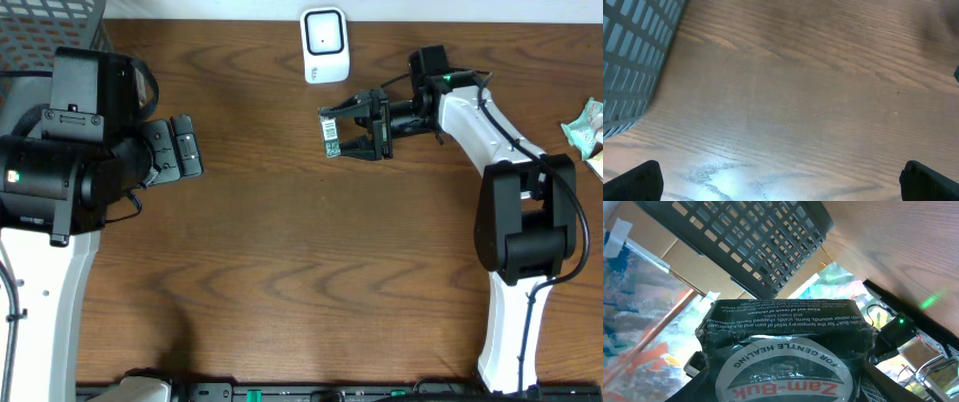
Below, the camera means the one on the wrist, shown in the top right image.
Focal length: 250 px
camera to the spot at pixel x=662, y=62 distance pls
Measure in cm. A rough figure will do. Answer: around 37 centimetres
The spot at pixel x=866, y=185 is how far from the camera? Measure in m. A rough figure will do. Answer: around 0.43 metres
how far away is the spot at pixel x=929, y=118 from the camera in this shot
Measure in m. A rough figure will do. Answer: around 0.44 metres
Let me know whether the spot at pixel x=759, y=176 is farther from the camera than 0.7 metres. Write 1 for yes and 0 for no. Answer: 0
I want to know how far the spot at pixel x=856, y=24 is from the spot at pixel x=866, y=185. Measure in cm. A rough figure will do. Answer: around 28 centimetres
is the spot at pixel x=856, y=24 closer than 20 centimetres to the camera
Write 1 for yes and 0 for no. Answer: 0
